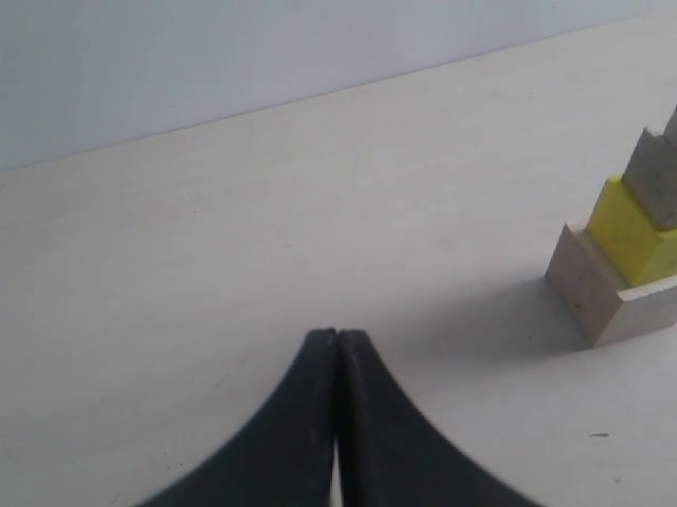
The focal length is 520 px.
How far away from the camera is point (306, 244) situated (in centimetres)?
53.9

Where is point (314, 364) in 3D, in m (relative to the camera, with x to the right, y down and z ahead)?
(-0.004, 0.025, 0.097)

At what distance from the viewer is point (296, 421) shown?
0.258 ft

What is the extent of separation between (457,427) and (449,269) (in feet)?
0.484

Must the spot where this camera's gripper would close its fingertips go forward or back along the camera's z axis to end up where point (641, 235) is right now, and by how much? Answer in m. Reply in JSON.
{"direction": "forward", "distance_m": 0.237}

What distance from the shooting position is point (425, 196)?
0.561 metres

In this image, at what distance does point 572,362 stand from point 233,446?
0.427 metres

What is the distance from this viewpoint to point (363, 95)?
67.7cm

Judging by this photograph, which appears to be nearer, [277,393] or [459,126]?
[277,393]

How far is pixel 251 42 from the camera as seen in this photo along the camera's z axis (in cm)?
60.3

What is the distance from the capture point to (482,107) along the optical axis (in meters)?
0.638

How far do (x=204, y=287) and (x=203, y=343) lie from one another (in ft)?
0.200

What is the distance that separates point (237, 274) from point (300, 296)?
0.239ft

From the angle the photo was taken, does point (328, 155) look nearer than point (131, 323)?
No

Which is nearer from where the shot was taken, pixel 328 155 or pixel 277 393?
pixel 277 393

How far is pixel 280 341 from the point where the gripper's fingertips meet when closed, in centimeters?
36.5

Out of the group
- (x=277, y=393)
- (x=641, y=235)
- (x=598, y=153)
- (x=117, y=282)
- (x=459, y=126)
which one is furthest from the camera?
(x=459, y=126)

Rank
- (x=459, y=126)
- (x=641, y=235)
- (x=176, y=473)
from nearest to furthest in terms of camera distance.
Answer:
(x=641, y=235)
(x=176, y=473)
(x=459, y=126)

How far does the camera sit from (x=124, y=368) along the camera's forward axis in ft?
1.562

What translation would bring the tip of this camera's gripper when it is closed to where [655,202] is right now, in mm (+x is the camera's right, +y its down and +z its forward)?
(203, -50, 218)

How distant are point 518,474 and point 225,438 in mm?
229

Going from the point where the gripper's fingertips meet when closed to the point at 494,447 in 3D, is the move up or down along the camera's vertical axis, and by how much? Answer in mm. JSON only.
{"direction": "down", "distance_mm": 134}

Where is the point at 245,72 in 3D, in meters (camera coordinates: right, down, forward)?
(-0.110, -0.191, 0.631)

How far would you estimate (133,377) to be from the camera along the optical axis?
1.540ft

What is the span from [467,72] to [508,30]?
7.7 centimetres

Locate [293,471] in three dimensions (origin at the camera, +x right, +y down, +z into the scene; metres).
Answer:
(-0.005, 0.030, 0.065)

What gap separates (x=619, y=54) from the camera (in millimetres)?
667
